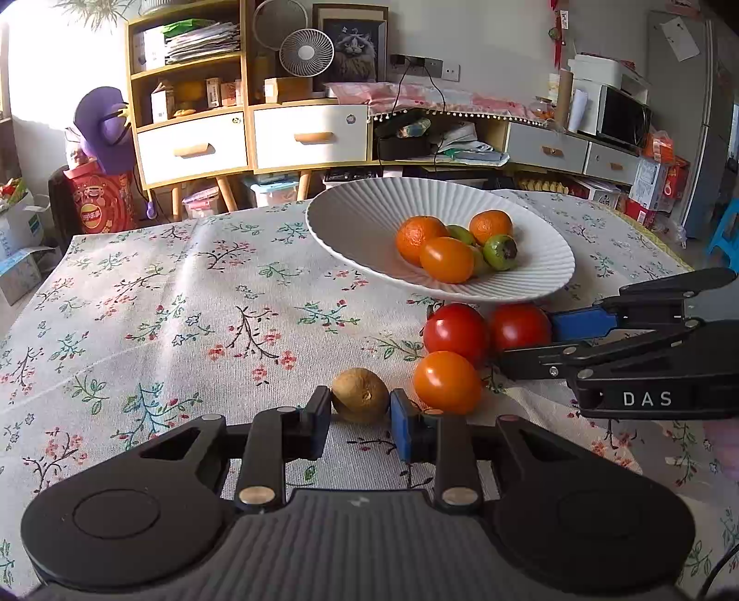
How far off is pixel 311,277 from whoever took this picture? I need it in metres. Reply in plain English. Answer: In camera coordinates, pixel 311,277 has a depth of 0.256 metres.
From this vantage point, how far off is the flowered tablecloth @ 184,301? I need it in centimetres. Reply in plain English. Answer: The flowered tablecloth @ 184,301 lies at roughly 22.1 centimetres from the camera.
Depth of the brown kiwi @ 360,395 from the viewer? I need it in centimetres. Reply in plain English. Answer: The brown kiwi @ 360,395 lies at roughly 14.2 centimetres from the camera.
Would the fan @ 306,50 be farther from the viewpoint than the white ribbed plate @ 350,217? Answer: yes
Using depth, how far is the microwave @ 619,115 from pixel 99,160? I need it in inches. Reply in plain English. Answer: The straight-line distance between the microwave @ 619,115 and pixel 99,160 is 81.6 inches.
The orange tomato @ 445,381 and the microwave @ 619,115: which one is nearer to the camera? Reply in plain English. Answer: In the comparison between the orange tomato @ 445,381 and the microwave @ 619,115, the closer to the camera is the orange tomato.
